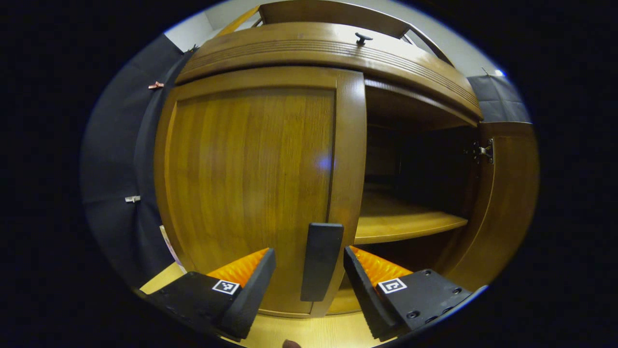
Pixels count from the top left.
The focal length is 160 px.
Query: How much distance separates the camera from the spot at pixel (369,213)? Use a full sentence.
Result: The z-distance from the camera to the spot at pixel (369,213) is 25.8 cm.
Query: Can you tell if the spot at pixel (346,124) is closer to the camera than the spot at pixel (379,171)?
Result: Yep
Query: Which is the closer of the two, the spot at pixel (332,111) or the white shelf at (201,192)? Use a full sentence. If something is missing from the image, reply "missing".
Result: missing
